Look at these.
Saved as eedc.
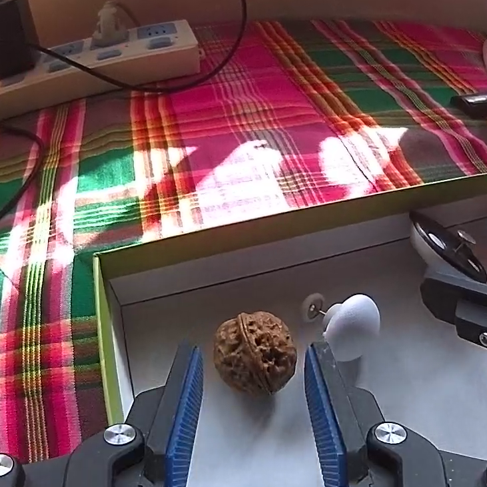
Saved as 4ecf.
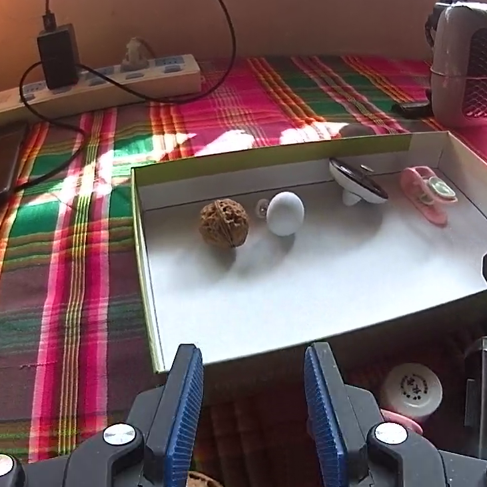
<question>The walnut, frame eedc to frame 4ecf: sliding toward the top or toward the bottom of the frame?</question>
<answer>toward the top</answer>
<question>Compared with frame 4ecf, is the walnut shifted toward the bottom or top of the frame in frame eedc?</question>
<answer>bottom</answer>
